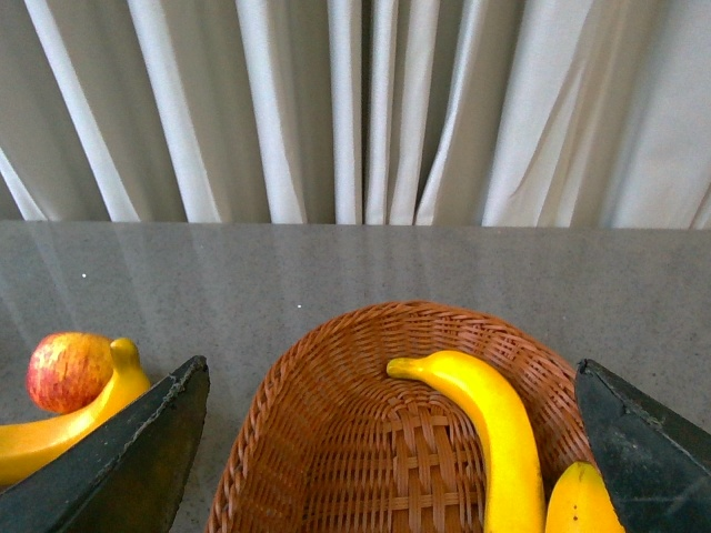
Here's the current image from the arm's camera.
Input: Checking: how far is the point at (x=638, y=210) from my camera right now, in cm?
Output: 61.5 cm
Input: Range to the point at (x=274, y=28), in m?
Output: 0.512 m
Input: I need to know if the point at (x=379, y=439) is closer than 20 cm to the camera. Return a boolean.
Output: False
